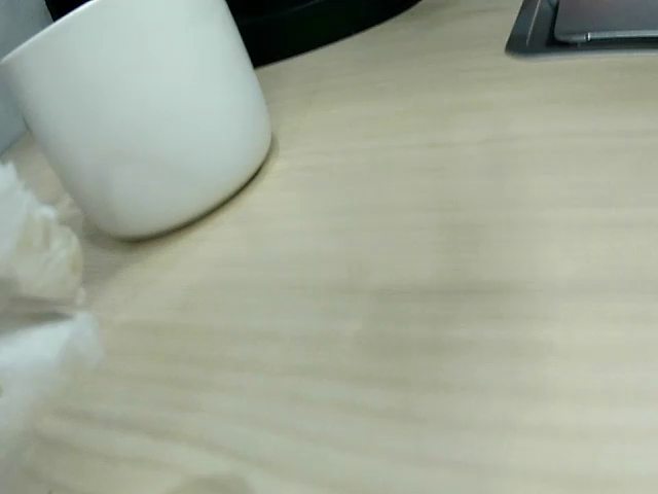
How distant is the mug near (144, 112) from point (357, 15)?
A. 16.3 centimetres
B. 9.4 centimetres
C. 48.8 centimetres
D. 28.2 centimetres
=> A
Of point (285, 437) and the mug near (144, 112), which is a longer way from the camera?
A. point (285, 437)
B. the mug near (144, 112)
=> B
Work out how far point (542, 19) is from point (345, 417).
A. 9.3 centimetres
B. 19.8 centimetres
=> B
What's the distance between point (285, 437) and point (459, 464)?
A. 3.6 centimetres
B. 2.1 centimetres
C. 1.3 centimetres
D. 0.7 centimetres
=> A
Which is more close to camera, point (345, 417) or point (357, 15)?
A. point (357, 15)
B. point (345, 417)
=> B
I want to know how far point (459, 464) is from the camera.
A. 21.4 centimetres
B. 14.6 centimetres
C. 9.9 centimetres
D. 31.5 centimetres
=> C
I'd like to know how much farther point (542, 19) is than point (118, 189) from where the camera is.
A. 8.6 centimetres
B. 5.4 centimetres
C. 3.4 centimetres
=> B
